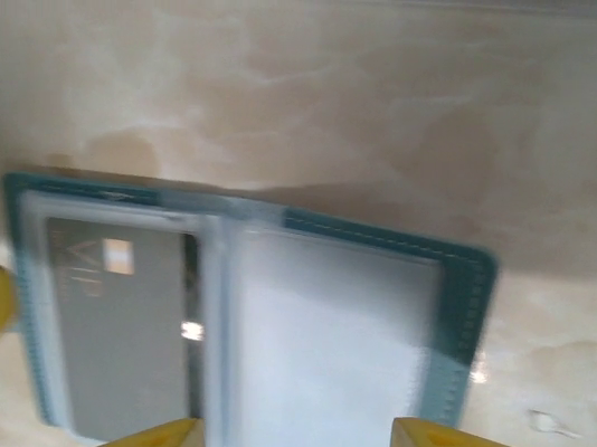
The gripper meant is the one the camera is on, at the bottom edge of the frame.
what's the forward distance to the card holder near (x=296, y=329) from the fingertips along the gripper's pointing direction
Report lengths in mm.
47 mm or so.

